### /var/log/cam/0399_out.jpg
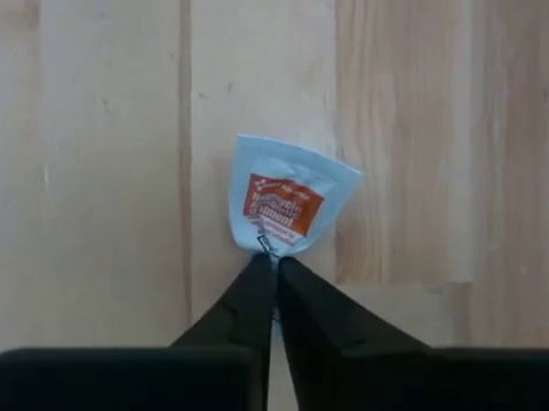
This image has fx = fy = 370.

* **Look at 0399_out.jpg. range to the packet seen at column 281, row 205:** 101 mm
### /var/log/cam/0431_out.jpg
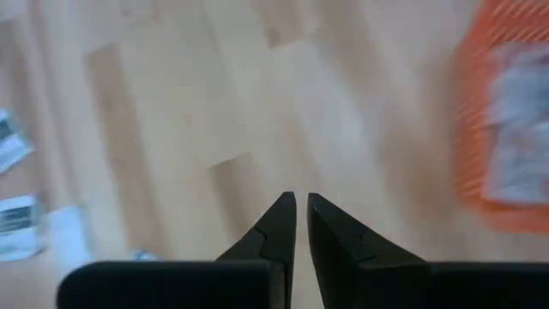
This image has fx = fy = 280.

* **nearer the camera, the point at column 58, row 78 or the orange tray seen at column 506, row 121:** The orange tray seen at column 506, row 121
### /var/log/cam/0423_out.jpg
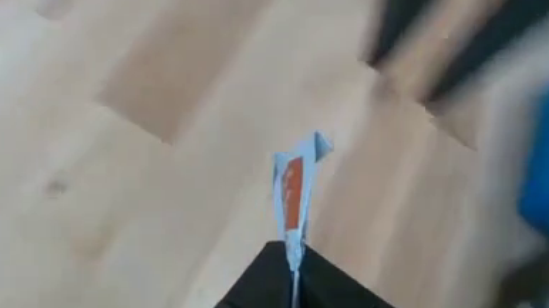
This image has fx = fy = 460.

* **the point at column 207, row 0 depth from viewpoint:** 284 mm
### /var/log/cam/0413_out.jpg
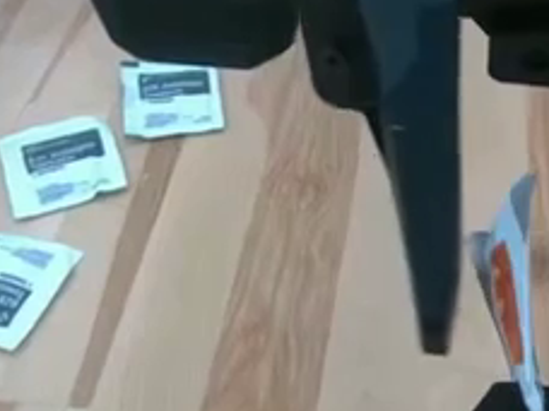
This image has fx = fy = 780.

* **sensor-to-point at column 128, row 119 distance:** 433 mm
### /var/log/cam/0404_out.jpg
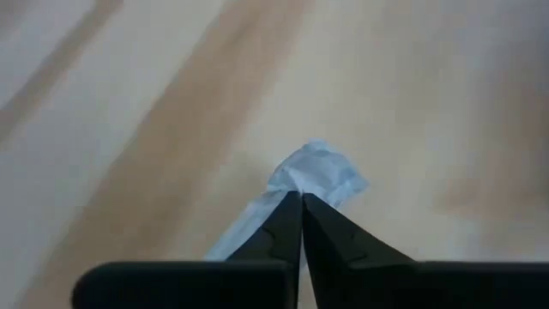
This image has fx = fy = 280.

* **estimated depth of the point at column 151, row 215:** 120 mm
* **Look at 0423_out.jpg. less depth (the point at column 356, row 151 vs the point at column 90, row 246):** The point at column 90, row 246
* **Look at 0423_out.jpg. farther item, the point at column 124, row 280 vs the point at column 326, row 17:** The point at column 326, row 17
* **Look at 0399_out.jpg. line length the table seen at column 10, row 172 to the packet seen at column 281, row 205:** 74 mm
